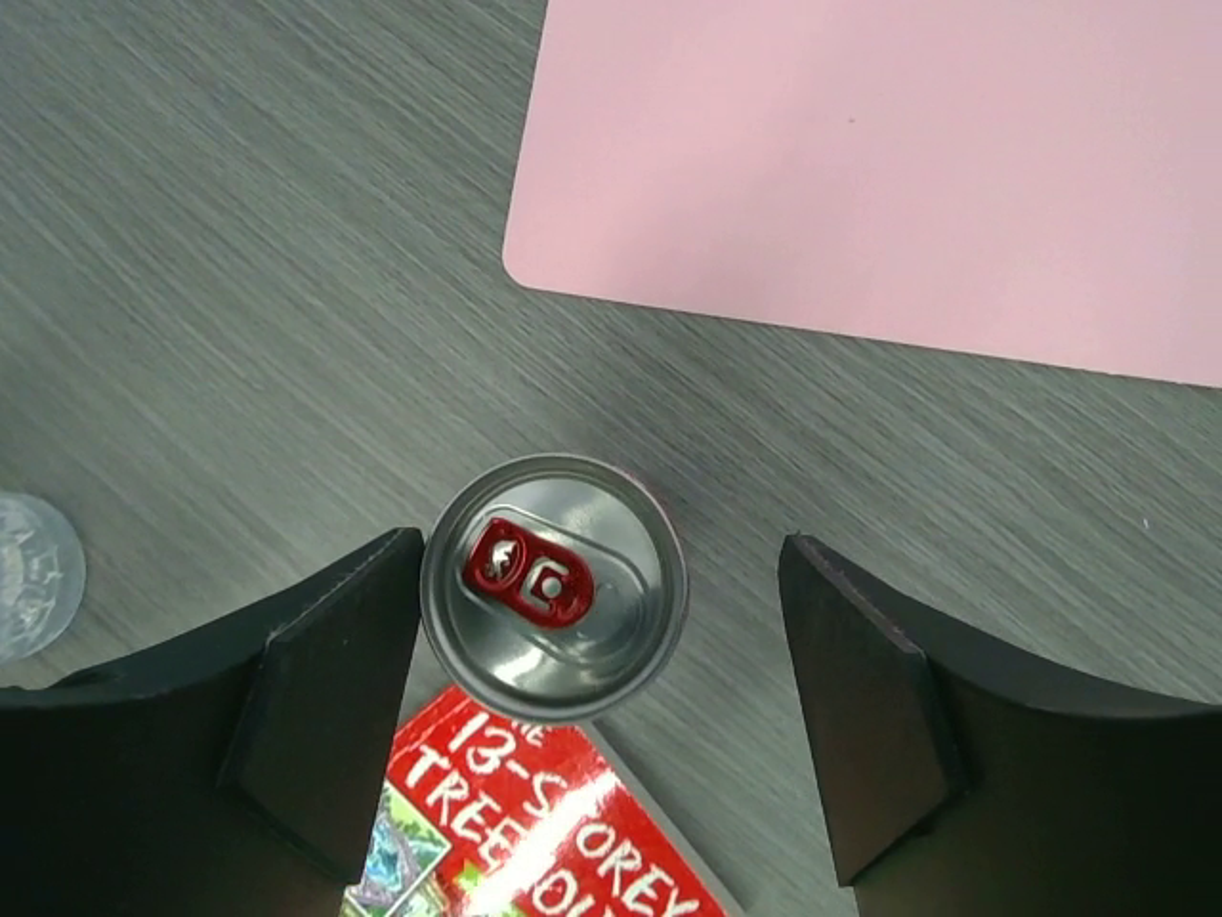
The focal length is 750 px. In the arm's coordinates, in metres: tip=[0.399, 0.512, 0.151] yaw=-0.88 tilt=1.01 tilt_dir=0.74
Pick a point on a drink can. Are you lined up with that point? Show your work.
Drink can: pixel (554, 574)
Going straight down, the gripper lands at: (599, 547)
Offset right in the picture ≈ -0.008 m
Offset up in the picture ≈ -0.005 m
Picture right, in the arm's axes = (cos(yaw), sin(yaw)) = (cos(-0.88), sin(-0.88)) = (0.637, -0.771)
Picture up, in the arm's axes = (-sin(yaw), cos(yaw)) = (0.771, 0.637)
Move = offset right × picture right + offset up × picture up = -0.008 × (0.637, -0.771) + (-0.005) × (0.771, 0.637) = (-0.009, 0.003) m
New position = tip + move = (0.399, 0.512) + (-0.009, 0.003) = (0.390, 0.515) m
Distance to move = √((-0.009)² + 0.003²) = 0.009 m
Lined up (within 0.02 m)? 0.009 < 0.02, so yes
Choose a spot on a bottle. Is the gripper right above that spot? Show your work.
Bottle: pixel (41, 545)
Going straight down, the gripper lands at: (599, 547)
Offset right in the picture ≈ -0.222 m
Offset up in the picture ≈ 0.000 m
Picture right, in the arm's axes = (cos(yaw), sin(yaw)) = (cos(-0.88), sin(-0.88)) = (0.637, -0.771)
Picture up, in the arm's axes = (-sin(yaw), cos(yaw)) = (0.771, 0.637)
Move = offset right × picture right + offset up × picture up = -0.222 × (0.637, -0.771) + 0.000 × (0.771, 0.637) = (-0.141, 0.171) m
New position = tip + move = (0.399, 0.512) + (-0.141, 0.171) = (0.258, 0.683) m
Distance to move = √((-0.141)² + 0.171²) = 0.222 m
Lined up (within 0.02 m)? 0.222 ≥ 0.02, so no
